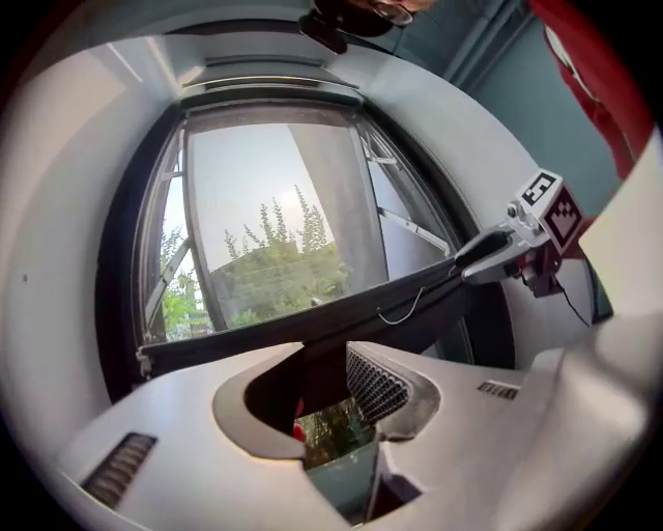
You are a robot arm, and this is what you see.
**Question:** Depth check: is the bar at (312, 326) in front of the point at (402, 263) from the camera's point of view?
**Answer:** Yes

